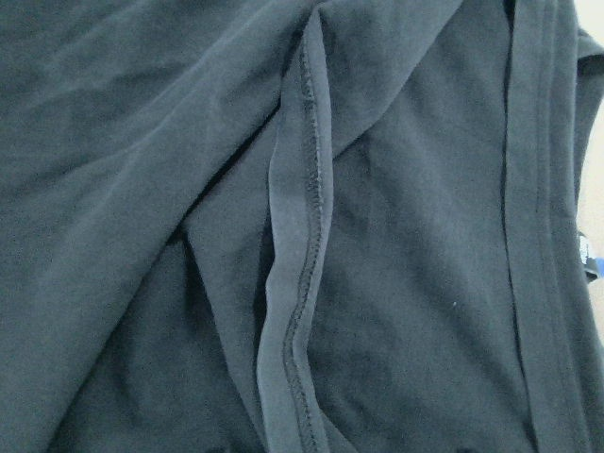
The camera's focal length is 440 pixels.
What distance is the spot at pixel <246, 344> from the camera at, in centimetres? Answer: 18.8
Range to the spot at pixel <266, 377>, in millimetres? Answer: 181
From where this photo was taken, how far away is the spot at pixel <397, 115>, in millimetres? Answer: 216
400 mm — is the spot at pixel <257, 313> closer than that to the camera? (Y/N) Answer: Y.
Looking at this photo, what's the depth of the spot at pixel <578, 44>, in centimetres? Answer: 23.2
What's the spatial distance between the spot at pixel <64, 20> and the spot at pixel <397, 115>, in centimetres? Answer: 17.7
